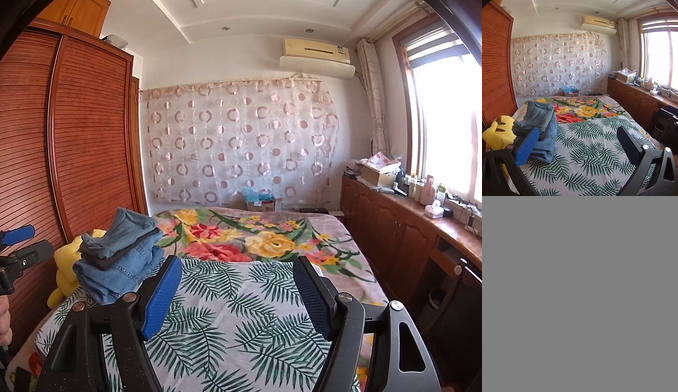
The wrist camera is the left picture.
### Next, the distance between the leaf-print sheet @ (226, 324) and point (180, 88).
235.8cm

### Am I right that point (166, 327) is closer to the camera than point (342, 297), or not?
Nope

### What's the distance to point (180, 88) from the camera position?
197.1cm

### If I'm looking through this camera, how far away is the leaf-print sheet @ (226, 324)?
32.1cm

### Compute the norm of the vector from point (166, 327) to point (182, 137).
211.2cm

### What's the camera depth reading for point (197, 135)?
209.9cm

